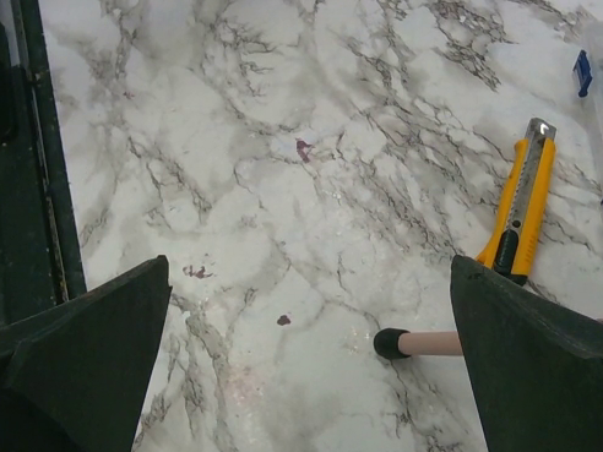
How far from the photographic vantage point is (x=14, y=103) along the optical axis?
51.6 centimetres

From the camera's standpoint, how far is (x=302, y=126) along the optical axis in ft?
1.380

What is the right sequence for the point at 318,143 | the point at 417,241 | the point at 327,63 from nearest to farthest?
the point at 417,241 < the point at 318,143 < the point at 327,63

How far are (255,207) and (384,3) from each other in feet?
0.819

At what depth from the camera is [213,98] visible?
18.07 inches

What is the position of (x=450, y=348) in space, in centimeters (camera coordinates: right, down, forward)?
(8.0, 6.6, 25.7)

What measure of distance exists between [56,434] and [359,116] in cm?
35.9

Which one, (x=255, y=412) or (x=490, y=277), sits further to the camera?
(x=255, y=412)

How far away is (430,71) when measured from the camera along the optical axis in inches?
16.37

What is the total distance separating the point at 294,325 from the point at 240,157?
0.158 meters

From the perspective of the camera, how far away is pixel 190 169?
16.86 inches

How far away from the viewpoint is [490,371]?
113 millimetres

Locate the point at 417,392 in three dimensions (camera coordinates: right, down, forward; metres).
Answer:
(0.074, 0.107, 0.308)

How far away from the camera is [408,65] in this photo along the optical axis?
424 millimetres

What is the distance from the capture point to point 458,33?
1.403ft

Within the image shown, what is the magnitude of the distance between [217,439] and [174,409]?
0.125ft

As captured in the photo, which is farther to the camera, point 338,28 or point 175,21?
point 175,21

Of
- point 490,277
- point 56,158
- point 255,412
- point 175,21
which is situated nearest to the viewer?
point 490,277

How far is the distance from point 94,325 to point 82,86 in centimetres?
47.4

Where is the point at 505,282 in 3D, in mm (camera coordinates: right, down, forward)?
(51, 14, 118)

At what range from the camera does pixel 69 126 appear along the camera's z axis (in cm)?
48.7

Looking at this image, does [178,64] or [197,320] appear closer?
[197,320]

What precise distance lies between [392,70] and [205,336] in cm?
27.7
